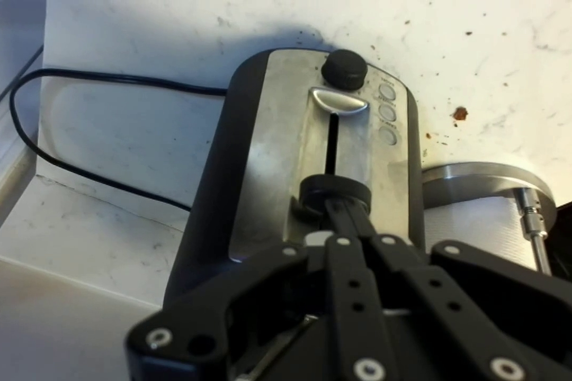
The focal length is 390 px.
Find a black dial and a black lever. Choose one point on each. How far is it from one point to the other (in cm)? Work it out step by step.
Black dial: at (344, 69), depth: about 23.4 cm
Black lever: at (335, 191), depth: about 17.6 cm
Difference in the image plane: about 7.5 cm
Depth difference = 23.4 - 17.6 = 5.8 cm
Total distance = sqrt(difference in the image plane^2 + depth difference^2) = sqrt(7.5^2 + 5.8^2) = 9.5 cm
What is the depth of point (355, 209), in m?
0.161
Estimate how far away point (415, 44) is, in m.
0.266
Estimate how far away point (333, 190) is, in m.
0.176
